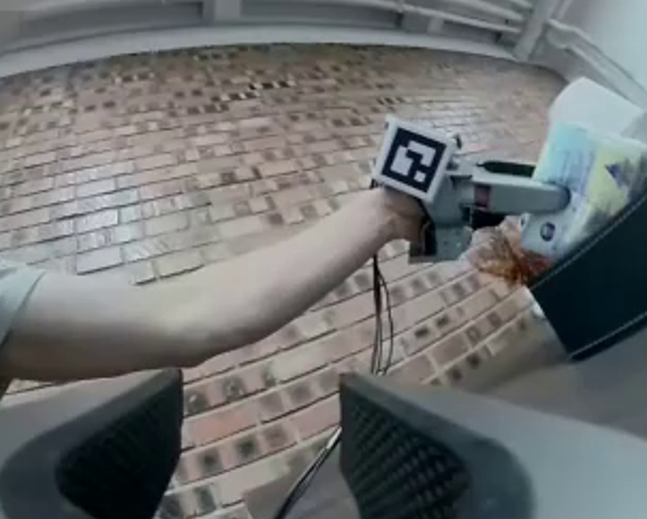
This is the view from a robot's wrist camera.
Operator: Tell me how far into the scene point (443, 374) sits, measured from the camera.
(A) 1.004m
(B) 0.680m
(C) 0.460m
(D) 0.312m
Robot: B
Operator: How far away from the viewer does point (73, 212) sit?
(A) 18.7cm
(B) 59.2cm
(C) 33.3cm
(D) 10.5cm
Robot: B
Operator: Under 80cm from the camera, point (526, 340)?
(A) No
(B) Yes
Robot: B
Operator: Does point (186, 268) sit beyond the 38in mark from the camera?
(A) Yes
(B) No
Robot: B
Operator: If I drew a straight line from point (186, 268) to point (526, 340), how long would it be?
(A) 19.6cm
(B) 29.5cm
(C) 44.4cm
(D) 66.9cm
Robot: D
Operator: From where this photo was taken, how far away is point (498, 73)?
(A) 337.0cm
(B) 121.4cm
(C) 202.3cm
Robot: C
